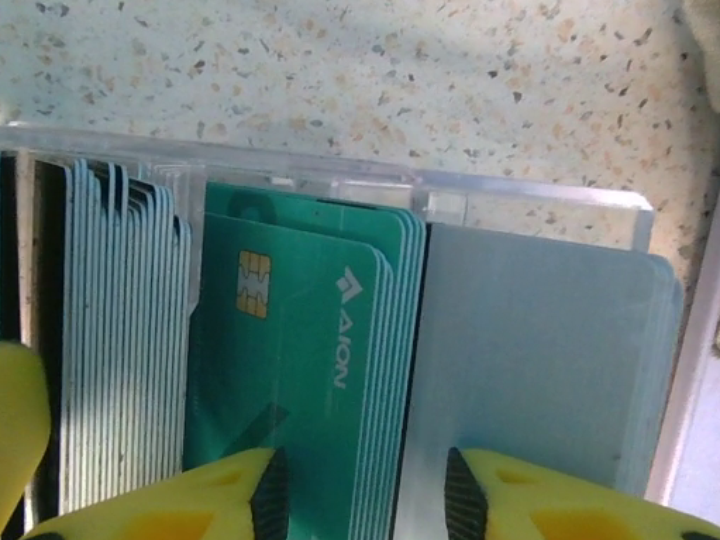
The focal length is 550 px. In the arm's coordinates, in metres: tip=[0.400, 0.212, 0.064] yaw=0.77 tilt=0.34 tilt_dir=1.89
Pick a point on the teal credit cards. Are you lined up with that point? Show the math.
Teal credit cards: at (314, 350)
Where the gripper would land: (366, 475)
Offset right in the picture ≈ -0.009 m
Offset up in the picture ≈ 0.024 m
Picture right, in the arm's axes = (cos(yaw), sin(yaw)) = (cos(0.77), sin(0.77)) = (0.718, 0.696)
Picture up, in the arm's axes = (-sin(yaw), cos(yaw)) = (-0.696, 0.718)
Move = offset right · picture right + offset up · picture up = -0.009 · (0.718, 0.696) + 0.024 · (-0.696, 0.718) = (-0.023, 0.011) m
Target = tip + move = (0.400, 0.212) + (-0.023, 0.011) = (0.377, 0.223) m
Distance to move = √((-0.023)² + 0.011²) = 0.025 m
Lined up (within 0.02 m)? 0.025 ≥ 0.02, so no
